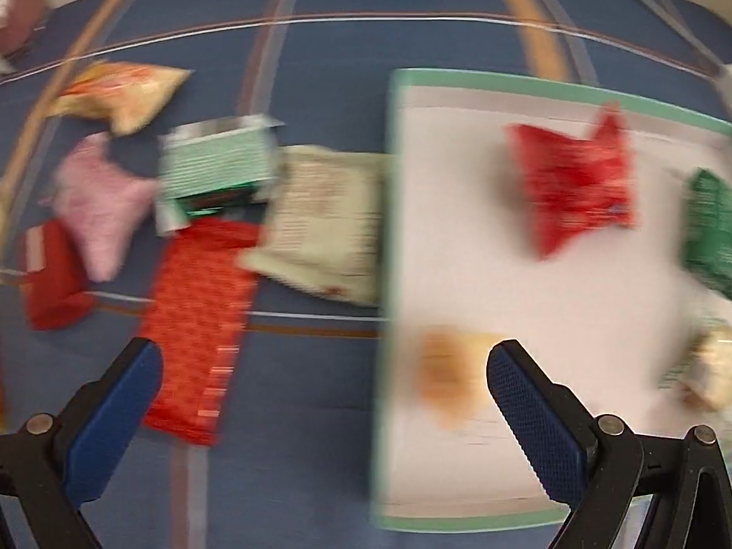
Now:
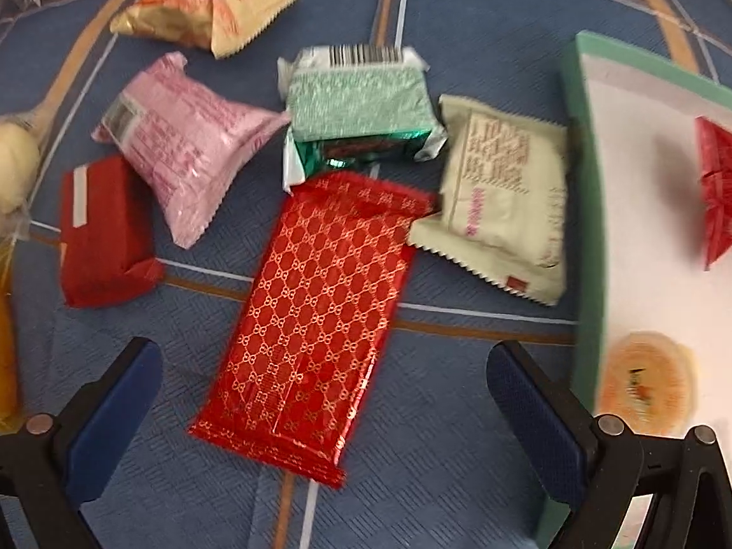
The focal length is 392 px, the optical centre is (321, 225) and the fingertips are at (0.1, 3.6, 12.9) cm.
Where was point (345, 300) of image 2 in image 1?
[207, 312]
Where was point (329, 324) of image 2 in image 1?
[197, 330]
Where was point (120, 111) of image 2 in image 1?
[57, 186]
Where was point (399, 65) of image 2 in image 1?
[240, 131]
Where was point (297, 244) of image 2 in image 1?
[175, 274]
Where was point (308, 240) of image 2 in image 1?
[182, 270]
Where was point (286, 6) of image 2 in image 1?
[182, 83]
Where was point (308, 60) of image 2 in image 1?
[179, 135]
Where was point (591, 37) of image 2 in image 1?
[414, 70]
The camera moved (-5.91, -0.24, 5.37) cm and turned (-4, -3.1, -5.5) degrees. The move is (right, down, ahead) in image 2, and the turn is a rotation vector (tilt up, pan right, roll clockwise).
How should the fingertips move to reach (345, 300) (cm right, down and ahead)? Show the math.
In image 1: (207, 312)
Lens distortion: too large to triangulate
Depth by eye: about 13.9 cm
Right of the camera = (x - centre x) * depth / focal length = (345 - 321) * 13.9 / 392 = 0.9 cm
Down from the camera = (y - centre y) * depth / focal length = (300 - 225) * 13.9 / 392 = 2.7 cm
From the fingertips = (right, down, depth) - fingertips = (0.9, 2.7, 13.9) - (0.1, 3.6, 12.9) = (0.8, -0.9, 1.0) cm
Between the fingers? maybe
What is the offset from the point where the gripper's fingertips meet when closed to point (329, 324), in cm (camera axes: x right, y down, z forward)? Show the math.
In image 1: (197, 330)
Lens distortion: too large to triangulate
Depth by eye: about 13.6 cm
Right of the camera = (x - centre x) * depth / focal length = (329 - 321) * 13.6 / 392 = 0.3 cm
Down from the camera = (y - centre y) * depth / focal length = (324 - 225) * 13.6 / 392 = 3.4 cm
From the fingertips = (right, down, depth) - fingertips = (0.3, 3.4, 13.6) - (0.1, 3.6, 12.9) = (0.2, -0.2, 0.7) cm
Between the fingers? maybe
